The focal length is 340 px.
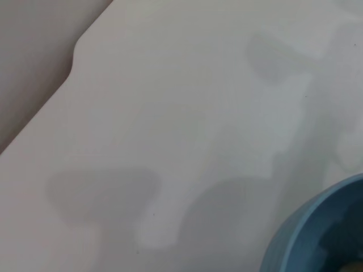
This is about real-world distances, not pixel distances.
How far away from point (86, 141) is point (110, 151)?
1.16 inches

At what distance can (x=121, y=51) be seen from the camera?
16.95 inches

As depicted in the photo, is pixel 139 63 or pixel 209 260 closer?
pixel 209 260

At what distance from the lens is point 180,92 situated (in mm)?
402

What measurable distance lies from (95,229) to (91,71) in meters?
0.189

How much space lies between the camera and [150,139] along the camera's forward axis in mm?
377

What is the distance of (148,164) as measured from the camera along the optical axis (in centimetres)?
36.3

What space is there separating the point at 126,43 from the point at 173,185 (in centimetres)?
19.7

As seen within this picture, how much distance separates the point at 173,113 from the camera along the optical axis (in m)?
0.390

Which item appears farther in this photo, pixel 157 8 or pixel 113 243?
pixel 157 8

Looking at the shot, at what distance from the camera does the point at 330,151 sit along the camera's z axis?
366 millimetres

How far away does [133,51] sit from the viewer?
431 millimetres

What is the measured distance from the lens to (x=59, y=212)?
1.128 ft

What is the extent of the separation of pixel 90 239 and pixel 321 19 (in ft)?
1.261

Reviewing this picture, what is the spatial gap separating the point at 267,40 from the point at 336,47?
0.084 m

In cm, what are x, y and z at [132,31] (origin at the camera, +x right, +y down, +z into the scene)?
(-5.8, -13.6, 44.5)

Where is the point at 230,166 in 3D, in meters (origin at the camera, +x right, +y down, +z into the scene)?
(0.055, 0.030, 0.360)

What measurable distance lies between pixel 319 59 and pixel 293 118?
9.1 cm

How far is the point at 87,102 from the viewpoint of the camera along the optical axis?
0.400 m

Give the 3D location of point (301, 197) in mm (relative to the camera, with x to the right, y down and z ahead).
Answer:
(122, 59, 344)

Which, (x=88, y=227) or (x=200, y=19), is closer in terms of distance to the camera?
(x=88, y=227)
